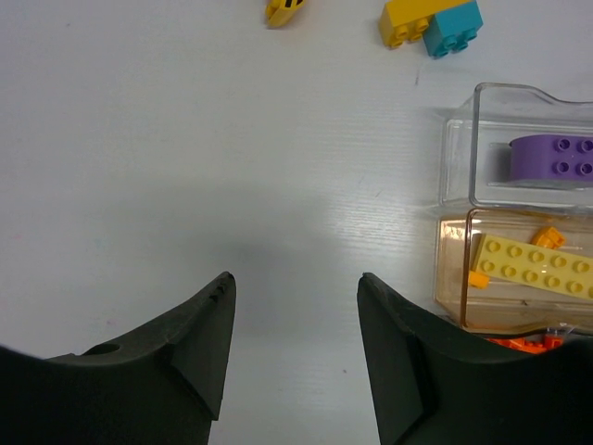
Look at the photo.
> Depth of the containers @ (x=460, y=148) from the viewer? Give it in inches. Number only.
11.5
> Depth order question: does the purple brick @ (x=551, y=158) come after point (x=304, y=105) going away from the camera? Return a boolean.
False
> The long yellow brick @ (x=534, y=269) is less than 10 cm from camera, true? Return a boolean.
False
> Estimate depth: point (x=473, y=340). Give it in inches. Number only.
3.1
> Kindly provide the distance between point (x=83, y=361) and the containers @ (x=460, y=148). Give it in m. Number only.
0.296
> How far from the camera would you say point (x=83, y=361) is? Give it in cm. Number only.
6.4
